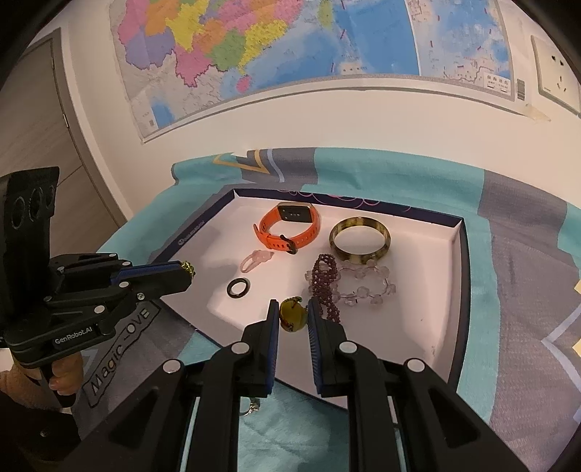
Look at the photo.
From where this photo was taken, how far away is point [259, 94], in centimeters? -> 30.3 centimeters.
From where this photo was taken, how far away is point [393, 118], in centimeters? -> 23.7 centimeters.
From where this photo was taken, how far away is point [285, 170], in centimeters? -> 36.8 centimeters.
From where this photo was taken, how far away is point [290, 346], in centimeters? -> 15.7 centimeters.
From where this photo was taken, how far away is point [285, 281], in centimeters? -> 20.3 centimeters.
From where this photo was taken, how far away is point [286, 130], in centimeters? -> 33.3 centimeters.
